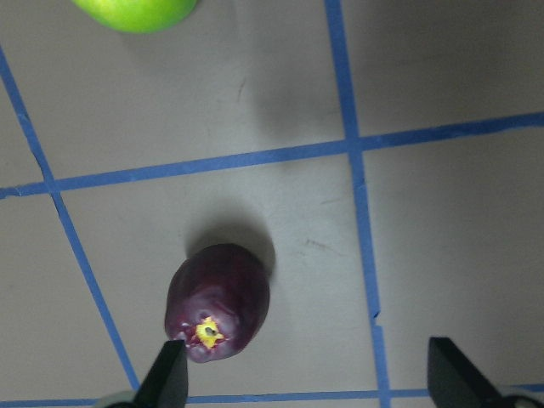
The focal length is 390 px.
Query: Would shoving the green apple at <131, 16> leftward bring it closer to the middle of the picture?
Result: no
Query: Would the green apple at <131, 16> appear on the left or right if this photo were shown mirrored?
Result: right
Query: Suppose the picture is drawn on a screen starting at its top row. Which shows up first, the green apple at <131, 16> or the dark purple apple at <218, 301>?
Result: the green apple
